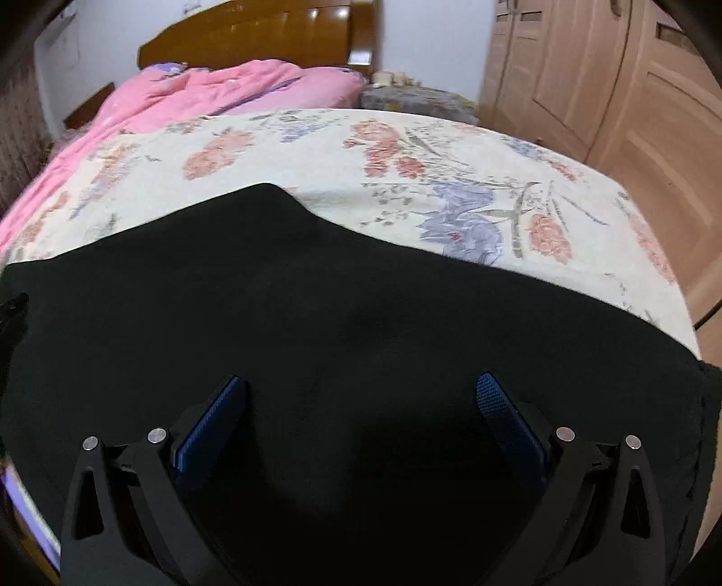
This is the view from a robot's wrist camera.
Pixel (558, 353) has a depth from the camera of 0.109 meters.
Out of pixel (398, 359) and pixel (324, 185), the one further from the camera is pixel (324, 185).
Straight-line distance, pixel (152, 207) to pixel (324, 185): 0.179 meters.
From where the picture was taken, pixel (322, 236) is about 0.145 meters away.
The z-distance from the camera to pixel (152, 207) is 0.208 meters.
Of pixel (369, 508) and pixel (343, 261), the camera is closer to pixel (369, 508).
